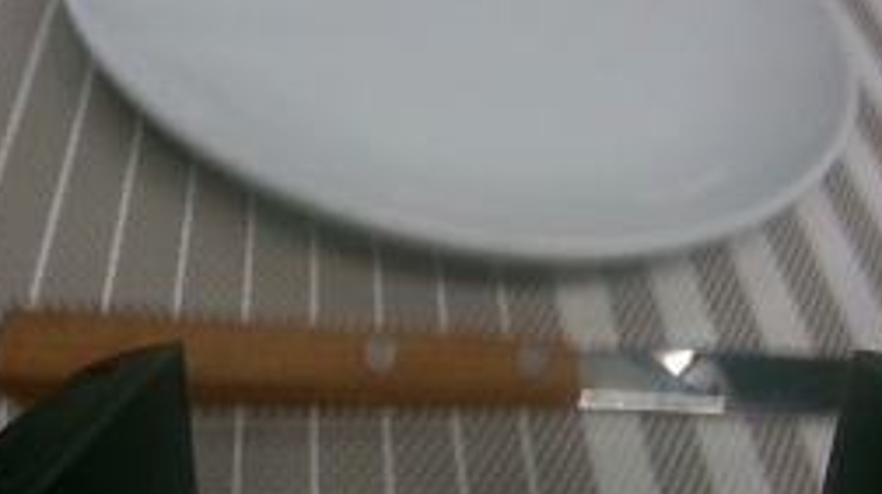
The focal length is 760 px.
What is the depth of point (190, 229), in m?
0.154
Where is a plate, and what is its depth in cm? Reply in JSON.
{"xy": [516, 99], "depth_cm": 19.4}
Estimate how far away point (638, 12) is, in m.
0.224
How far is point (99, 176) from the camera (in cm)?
15.8
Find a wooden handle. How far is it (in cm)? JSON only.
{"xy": [257, 362], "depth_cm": 12.7}
